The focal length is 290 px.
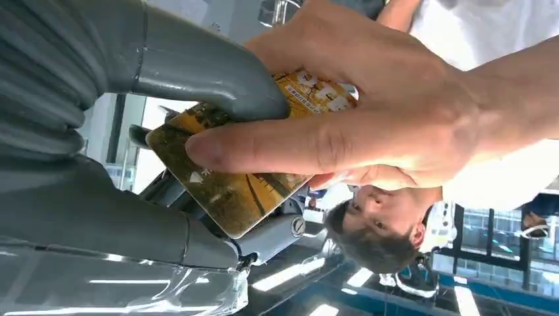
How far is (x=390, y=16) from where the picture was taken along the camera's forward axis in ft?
2.125

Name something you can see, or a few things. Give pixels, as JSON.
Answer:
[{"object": "yellow-brown card", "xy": [227, 194]}]

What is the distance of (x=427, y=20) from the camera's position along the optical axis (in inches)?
24.25
